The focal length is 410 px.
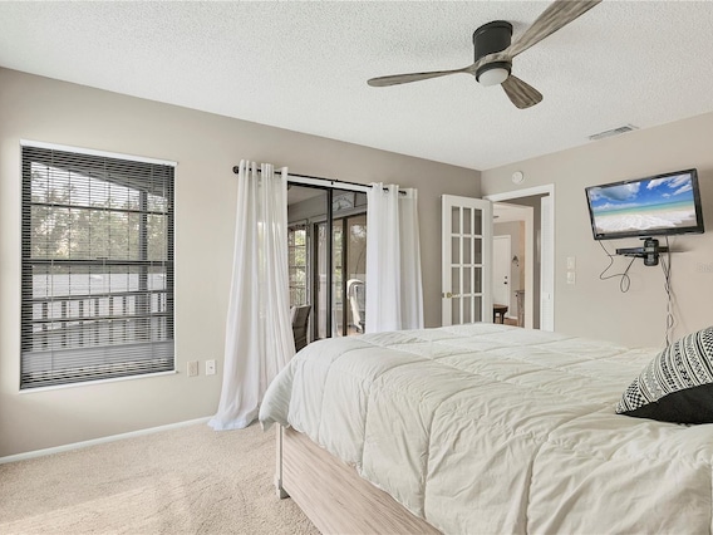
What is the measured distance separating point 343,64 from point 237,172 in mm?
1339

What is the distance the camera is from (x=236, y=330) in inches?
126

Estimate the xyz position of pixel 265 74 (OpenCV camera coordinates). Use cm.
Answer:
(-59, -124, 258)

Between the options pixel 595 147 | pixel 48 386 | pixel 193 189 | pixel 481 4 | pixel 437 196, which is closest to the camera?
pixel 481 4

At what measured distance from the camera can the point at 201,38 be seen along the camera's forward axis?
7.12 feet

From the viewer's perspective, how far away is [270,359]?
131 inches

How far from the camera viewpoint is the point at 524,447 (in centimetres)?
104

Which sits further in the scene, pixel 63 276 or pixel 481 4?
pixel 63 276

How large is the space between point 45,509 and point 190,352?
4.29 ft

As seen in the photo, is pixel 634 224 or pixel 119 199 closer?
pixel 119 199

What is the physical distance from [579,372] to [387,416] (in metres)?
0.76

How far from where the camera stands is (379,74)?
103 inches

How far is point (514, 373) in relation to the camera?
151 cm

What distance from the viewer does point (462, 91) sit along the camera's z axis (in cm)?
285

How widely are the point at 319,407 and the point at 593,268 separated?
3.36 m

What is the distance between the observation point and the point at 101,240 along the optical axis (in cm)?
281

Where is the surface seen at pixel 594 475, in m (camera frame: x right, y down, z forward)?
(0.52, 0.45, 0.91)

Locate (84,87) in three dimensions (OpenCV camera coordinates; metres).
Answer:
(-1.89, -1.25, 2.74)

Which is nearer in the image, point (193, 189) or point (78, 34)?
point (78, 34)

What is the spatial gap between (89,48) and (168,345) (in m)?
2.04

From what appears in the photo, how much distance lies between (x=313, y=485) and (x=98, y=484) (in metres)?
1.33

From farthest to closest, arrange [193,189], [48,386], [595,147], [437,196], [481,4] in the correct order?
[437,196]
[595,147]
[193,189]
[48,386]
[481,4]

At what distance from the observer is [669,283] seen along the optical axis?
3.52m
